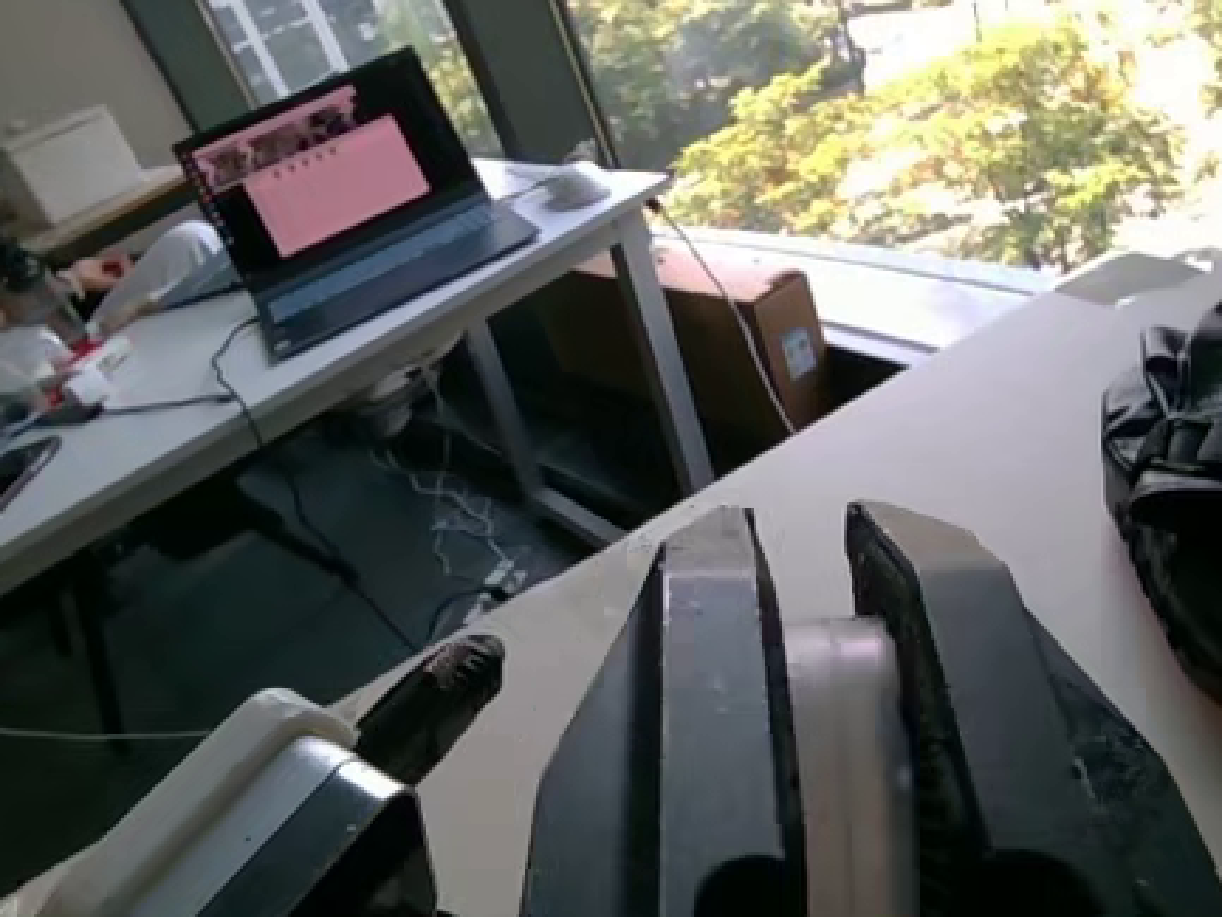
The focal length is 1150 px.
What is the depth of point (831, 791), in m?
0.074
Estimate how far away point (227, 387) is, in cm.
103.5
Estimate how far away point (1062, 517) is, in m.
0.549
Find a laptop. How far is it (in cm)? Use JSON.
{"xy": [345, 198], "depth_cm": 112.3}
